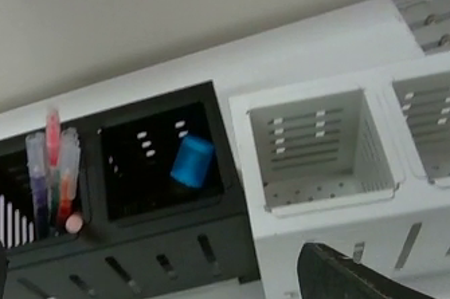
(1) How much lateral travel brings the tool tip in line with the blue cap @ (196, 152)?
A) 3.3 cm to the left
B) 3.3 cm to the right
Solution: B
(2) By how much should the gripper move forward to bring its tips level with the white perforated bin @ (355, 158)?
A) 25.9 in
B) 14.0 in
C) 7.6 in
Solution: C
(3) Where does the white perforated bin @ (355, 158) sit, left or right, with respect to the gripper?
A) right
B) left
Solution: A
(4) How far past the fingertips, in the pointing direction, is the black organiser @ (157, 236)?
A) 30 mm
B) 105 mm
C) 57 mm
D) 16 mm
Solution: B
